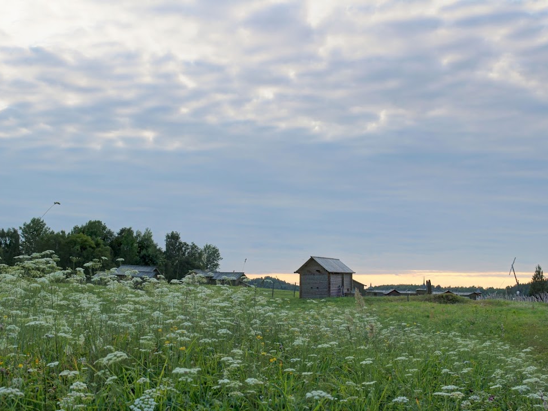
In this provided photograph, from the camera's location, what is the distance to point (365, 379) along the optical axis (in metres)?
7.89

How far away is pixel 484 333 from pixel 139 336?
18801mm

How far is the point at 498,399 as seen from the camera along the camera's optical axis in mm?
8232

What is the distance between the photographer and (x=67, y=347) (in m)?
7.22

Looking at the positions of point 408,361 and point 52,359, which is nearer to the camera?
point 52,359

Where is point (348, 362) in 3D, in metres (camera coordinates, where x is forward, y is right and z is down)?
(8.54, 1.35, 2.84)

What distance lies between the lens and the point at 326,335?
10503 millimetres

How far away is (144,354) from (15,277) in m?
3.59

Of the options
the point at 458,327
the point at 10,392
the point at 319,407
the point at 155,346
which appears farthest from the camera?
the point at 458,327

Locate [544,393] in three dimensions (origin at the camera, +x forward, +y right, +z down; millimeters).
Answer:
(8232, 4679, 3258)

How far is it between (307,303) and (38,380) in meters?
32.7

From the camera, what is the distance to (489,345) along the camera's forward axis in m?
13.2

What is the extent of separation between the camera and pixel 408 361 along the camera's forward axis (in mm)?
9392

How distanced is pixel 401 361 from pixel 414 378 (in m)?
1.07

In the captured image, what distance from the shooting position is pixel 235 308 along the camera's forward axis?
1034 cm

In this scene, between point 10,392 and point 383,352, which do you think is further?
point 383,352

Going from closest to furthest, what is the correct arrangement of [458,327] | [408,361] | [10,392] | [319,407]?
[10,392], [319,407], [408,361], [458,327]

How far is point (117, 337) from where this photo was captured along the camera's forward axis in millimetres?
8052

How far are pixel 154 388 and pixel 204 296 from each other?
11.7 ft

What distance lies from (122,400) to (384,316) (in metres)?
22.5

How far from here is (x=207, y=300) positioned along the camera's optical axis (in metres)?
10.5

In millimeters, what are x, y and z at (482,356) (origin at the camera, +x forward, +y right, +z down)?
(11885, 5203, 3767)
